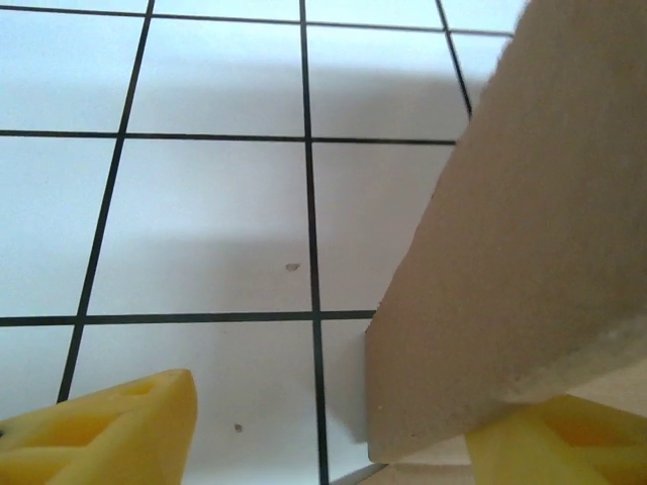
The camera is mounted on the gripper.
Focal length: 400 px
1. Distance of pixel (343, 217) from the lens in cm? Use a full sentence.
From the lens, pixel (343, 217) is about 20 centimetres away.
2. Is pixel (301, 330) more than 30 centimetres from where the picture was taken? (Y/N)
N.
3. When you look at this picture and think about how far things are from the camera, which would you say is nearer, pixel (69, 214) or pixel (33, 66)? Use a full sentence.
Of pixel (69, 214) and pixel (33, 66), the camera is closer to pixel (69, 214).
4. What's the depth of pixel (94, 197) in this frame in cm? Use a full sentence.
Relative to the camera, pixel (94, 197) sits at a depth of 19 centimetres.
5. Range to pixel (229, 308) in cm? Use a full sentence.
By my estimate, pixel (229, 308) is 17 centimetres from the camera.
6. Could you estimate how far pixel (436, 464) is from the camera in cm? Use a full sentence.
The distance between the camera and pixel (436, 464) comes out to 15 centimetres.
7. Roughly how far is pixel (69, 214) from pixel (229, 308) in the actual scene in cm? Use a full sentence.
As the crow flies, pixel (69, 214) to pixel (229, 308) is 9 centimetres.
